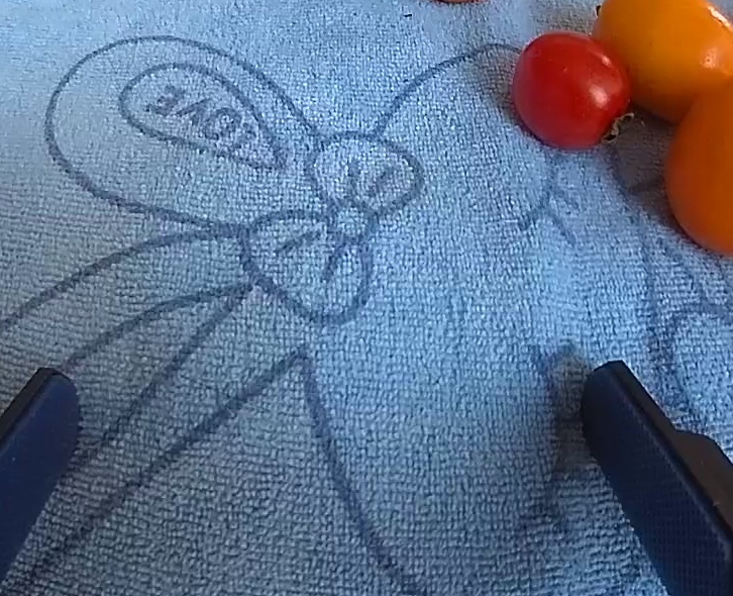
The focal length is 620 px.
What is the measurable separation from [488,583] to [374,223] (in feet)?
0.249

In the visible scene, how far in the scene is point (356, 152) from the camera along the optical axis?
143mm

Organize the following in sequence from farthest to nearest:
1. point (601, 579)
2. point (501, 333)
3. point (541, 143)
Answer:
point (541, 143)
point (501, 333)
point (601, 579)

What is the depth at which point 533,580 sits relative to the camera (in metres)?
0.098

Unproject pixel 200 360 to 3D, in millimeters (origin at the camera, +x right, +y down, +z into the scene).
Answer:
(-31, 12, 115)

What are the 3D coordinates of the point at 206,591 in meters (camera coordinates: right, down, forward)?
(-0.026, 0.051, 0.096)

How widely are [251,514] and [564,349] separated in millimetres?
66

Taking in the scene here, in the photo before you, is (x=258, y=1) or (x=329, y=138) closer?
(x=329, y=138)

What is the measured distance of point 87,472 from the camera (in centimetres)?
10.3

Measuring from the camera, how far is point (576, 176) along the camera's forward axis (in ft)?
0.458

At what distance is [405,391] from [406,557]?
0.031 m

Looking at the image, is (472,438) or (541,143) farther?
(541,143)

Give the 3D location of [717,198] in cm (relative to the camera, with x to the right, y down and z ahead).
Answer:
(7.6, -1.8, 11.7)

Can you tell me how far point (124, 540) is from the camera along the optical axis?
9.8 centimetres

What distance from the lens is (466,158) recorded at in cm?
14.2

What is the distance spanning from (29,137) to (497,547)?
5.54 inches

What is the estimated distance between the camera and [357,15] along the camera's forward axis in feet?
0.538

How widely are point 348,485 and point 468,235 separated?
0.189 ft

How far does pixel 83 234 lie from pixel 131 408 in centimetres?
4.2

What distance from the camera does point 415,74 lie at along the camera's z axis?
0.155m

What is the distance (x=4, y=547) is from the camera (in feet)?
0.254

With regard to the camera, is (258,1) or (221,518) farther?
(258,1)

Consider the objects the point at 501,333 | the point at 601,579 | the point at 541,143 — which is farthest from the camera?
the point at 541,143
